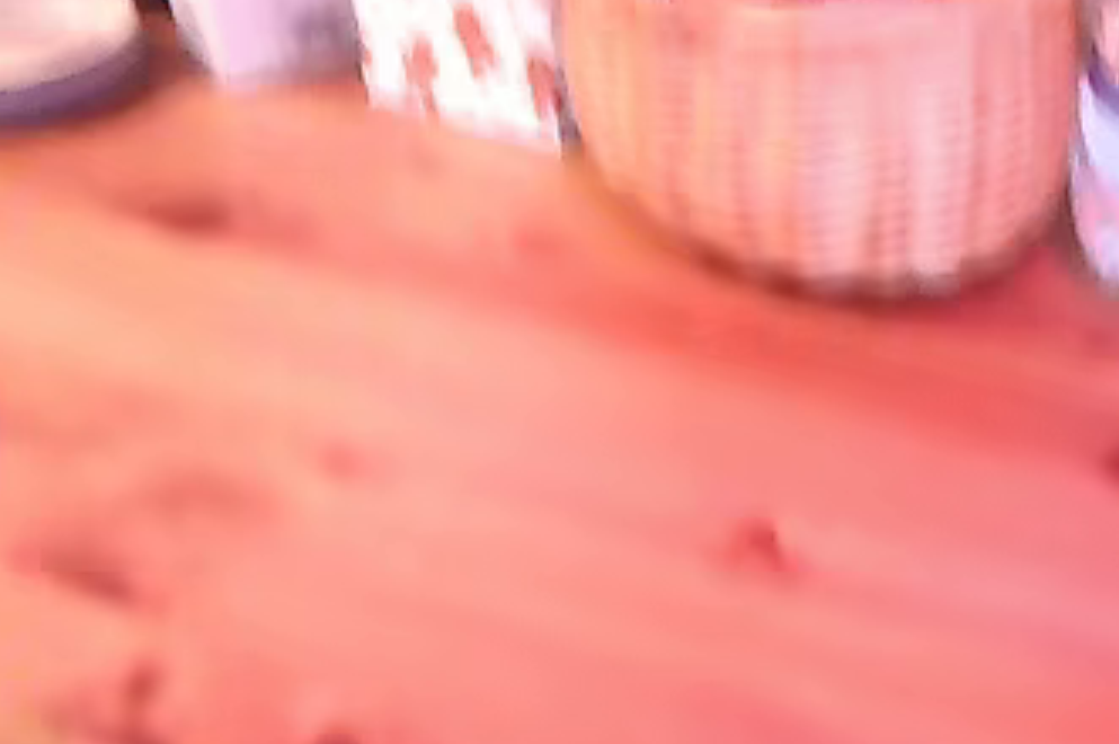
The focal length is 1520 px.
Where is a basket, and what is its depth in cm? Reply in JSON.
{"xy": [860, 136], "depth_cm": 54.1}
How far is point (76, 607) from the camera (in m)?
0.466
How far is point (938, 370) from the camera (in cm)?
55.8
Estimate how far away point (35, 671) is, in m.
0.445
